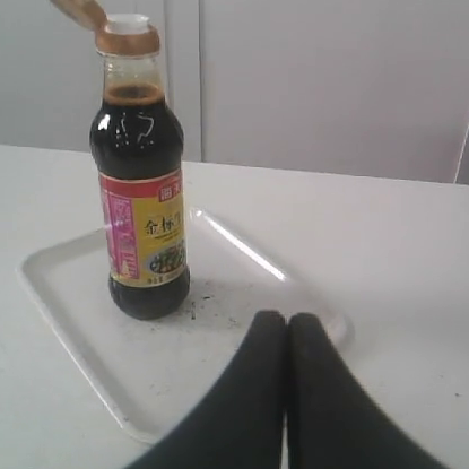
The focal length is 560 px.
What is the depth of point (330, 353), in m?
0.10
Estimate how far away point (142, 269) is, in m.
0.43
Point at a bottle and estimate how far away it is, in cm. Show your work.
Location: (136, 133)
Edge pixels: (91, 151), (181, 131)
Apparent size = √((181 − 91)² + (151 − 131)²) = 92 px
Real size ≈ 6.3 cm
Depth = focal length × real size / apparent size = 560 × 6.3 / 92 = 38.3 cm
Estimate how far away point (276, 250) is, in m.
0.56
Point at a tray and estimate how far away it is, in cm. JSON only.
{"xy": [148, 368], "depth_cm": 41.6}
